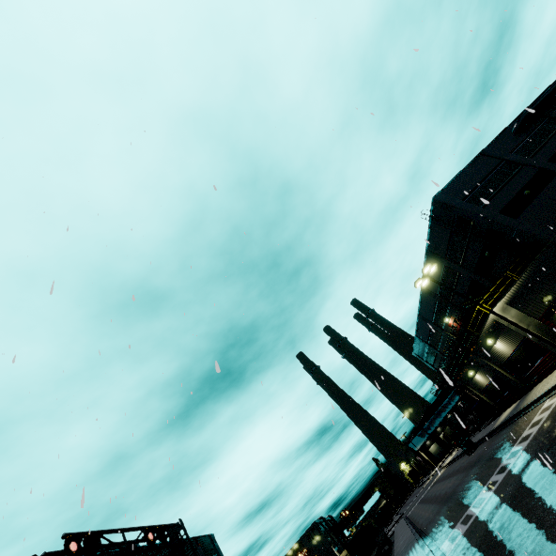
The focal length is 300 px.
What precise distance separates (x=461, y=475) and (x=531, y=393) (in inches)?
435

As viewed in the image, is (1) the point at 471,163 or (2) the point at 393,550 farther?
(2) the point at 393,550

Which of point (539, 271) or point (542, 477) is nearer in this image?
point (542, 477)

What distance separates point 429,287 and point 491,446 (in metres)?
20.8

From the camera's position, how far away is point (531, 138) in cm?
3056

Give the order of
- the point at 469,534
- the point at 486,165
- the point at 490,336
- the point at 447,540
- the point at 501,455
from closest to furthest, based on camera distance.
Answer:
1. the point at 469,534
2. the point at 447,540
3. the point at 501,455
4. the point at 490,336
5. the point at 486,165

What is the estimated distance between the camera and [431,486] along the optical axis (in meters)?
51.4

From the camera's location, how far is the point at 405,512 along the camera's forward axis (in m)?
68.0

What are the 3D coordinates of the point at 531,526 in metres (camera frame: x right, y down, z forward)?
(7.00, 6.84, 8.28)

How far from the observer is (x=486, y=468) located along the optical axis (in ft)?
64.6

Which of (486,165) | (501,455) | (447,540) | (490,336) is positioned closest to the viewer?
(447,540)

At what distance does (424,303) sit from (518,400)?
19.3 metres

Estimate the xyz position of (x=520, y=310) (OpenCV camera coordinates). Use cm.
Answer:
(1742, 230, 2134)

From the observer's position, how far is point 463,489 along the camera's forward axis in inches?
858

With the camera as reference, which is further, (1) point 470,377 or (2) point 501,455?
(1) point 470,377

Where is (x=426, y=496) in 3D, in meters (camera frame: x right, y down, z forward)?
(23.00, 33.56, 46.34)

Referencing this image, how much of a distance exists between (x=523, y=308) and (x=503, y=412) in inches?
601

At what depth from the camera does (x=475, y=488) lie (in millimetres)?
18261

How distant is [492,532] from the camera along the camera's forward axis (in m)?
10.6

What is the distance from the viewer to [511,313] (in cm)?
2123

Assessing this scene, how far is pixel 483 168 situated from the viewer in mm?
29982

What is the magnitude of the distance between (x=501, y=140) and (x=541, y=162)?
5218mm

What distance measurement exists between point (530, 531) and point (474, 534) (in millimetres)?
5484
